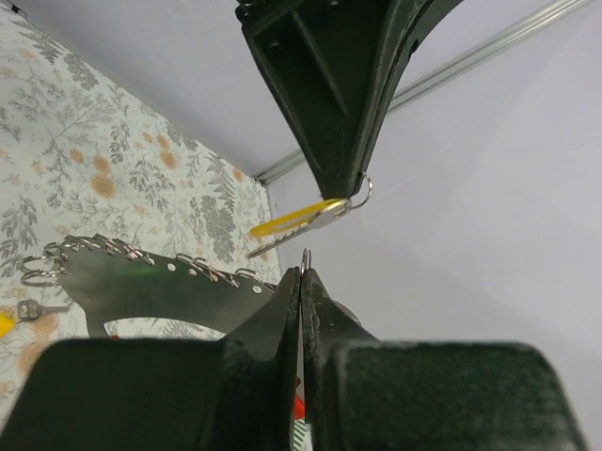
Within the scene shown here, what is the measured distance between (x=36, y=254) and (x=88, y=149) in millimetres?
200

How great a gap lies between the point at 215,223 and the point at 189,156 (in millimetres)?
156

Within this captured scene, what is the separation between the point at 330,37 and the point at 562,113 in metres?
0.77

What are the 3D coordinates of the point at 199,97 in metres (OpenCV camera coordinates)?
(-0.233, -0.296, 0.819)

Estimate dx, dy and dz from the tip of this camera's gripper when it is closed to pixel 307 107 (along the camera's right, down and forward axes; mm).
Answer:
(2, -72, 12)

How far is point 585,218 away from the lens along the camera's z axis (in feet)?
2.12

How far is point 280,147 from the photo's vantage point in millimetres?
1012

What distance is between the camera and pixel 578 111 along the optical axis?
28.00 inches

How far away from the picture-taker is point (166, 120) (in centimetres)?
76.2

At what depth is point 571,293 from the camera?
2.040 ft

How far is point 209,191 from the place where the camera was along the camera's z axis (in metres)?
0.79

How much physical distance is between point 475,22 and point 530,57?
0.14 metres

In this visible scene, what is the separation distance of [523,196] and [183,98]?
737 mm

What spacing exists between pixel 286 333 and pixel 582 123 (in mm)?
850

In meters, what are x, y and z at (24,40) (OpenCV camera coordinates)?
(-0.413, -0.279, 0.538)

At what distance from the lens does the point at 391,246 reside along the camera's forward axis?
81.9cm

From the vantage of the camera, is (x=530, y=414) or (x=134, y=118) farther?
(x=134, y=118)

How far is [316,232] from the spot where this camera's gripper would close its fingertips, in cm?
79.1

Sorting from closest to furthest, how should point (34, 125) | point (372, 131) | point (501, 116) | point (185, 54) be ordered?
point (372, 131) < point (34, 125) < point (185, 54) < point (501, 116)

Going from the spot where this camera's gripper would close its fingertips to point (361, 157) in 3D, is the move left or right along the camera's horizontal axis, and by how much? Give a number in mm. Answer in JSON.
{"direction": "right", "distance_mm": 26}

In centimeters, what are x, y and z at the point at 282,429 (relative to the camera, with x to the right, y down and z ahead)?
(-0.4, 3.6, 6.6)

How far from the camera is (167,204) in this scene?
660 mm

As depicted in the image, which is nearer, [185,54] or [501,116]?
[185,54]

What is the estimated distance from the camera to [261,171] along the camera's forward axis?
3.540 feet

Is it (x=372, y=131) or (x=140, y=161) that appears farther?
(x=140, y=161)

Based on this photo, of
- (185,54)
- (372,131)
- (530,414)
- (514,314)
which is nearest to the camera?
(530,414)

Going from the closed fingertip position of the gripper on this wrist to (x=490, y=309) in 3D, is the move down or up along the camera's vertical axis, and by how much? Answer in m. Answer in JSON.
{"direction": "down", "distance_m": 0.130}
